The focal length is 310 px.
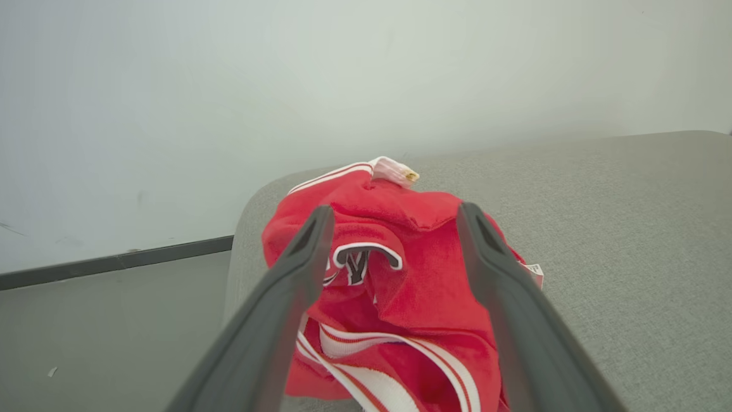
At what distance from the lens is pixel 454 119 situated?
0.686 meters

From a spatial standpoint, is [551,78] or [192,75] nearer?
[192,75]

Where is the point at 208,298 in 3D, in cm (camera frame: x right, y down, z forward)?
(-32.4, 19.0, 65.7)

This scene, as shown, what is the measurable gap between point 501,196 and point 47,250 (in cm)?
100.9

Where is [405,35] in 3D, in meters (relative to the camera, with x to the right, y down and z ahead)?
(0.070, -0.299, 0.540)

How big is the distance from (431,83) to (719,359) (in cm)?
55.5

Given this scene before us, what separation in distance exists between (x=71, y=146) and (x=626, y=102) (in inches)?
47.13

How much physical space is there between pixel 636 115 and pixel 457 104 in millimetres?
504

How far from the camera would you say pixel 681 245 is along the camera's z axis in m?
0.319

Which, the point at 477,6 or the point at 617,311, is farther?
the point at 477,6

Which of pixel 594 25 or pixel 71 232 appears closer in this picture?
pixel 594 25

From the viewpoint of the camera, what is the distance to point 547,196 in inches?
14.79

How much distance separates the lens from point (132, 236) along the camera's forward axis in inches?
30.41

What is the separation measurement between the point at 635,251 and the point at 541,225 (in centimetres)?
9.7

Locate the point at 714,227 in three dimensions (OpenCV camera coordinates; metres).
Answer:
(0.406, 0.026, 0.335)

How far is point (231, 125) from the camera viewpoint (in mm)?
613

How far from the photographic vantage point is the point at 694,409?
0.688ft

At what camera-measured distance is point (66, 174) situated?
0.627m

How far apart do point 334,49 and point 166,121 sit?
0.337m

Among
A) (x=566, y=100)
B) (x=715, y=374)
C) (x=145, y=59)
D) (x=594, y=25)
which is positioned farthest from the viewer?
(x=566, y=100)

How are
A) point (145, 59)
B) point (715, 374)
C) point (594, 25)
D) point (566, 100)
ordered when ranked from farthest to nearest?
point (566, 100), point (594, 25), point (145, 59), point (715, 374)

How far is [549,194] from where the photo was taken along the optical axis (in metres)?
0.379

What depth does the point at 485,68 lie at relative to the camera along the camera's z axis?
60.5cm
